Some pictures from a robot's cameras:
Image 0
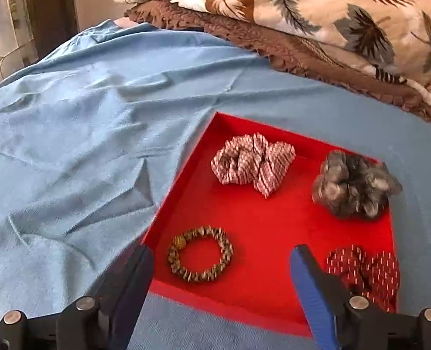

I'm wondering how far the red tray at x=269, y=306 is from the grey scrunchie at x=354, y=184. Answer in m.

0.16 m.

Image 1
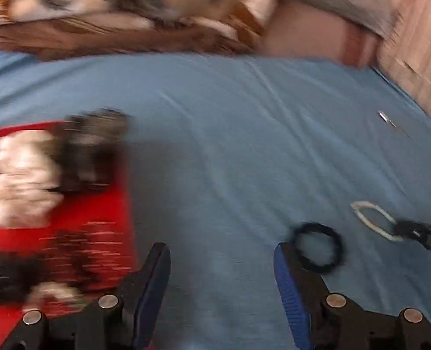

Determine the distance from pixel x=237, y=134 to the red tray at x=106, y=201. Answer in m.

0.18 m.

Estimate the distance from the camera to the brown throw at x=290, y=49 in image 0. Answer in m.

0.52 m.

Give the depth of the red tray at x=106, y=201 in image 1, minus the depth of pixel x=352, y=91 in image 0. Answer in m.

-0.29 m.

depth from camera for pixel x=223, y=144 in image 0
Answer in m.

0.34 m.

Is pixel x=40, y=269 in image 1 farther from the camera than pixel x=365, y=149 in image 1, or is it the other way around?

Pixel x=365, y=149 in image 1.

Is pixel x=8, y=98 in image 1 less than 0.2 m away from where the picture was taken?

No.

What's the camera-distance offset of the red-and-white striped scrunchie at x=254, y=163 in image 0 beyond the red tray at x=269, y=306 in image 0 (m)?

0.08 m.

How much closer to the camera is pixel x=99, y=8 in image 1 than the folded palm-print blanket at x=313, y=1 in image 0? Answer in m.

0.07 m.

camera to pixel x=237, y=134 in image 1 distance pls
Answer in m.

0.34 m.

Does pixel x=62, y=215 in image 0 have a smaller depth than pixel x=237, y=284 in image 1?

No.

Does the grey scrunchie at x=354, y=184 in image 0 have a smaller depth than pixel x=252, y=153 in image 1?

Yes.

